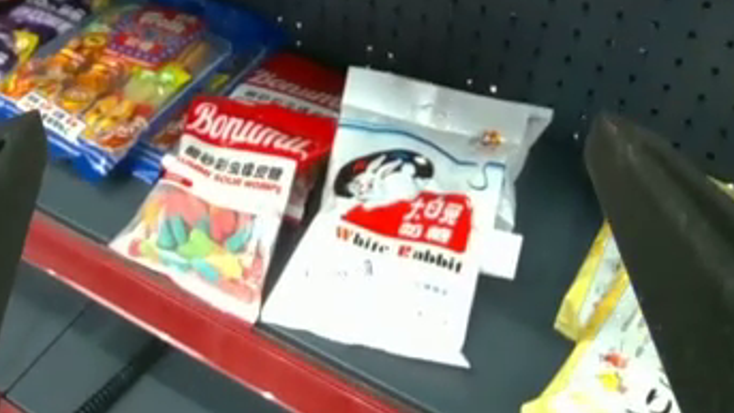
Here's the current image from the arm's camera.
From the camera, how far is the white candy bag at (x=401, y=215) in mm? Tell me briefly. Looks like 511 mm.
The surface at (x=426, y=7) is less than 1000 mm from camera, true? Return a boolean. true
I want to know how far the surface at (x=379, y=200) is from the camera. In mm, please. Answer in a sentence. The camera is 516 mm from the surface at (x=379, y=200).
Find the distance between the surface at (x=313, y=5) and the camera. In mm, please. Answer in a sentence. That's 656 mm.
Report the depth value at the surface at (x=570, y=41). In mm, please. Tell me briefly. Roughly 583 mm from the viewpoint.
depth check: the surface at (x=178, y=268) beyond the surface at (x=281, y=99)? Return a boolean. false
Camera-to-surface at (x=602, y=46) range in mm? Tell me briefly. 574 mm from the camera.
